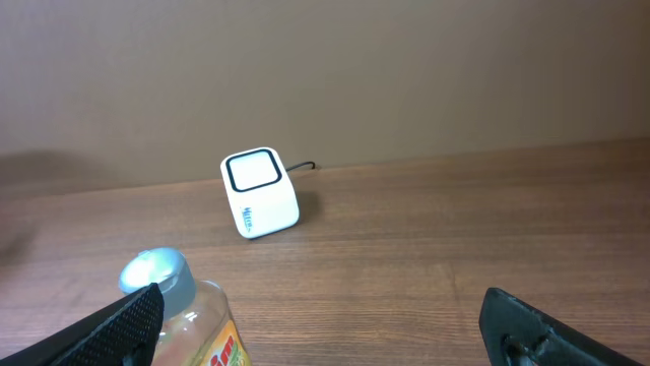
Where should a robot be, right or left of the silver cap located at column 158, row 265, to pull it away from the side edge of the picture it's nearest?
Right.
When adding a border on one side to centre the bottle located at column 199, row 341, which side is left without a border, right or left?
Right.
Which direction should the bottle located at column 199, row 341 be pushed, away from the camera or toward the camera, so it ends up the same distance from the lens as the white scanner?
Away from the camera.
With view-space z negative in front of the camera, would the silver cap located at column 158, row 265 or the white scanner have a z of greater magnitude? Answer the silver cap located at column 158, row 265 or the white scanner.
The white scanner.
Which image direction, left or right, takes a centred tool toward the silver cap located at column 158, row 265?
Left.
Would you need to add to the bottle located at column 199, row 341's x-coordinate to reach the centre's x?
Yes.
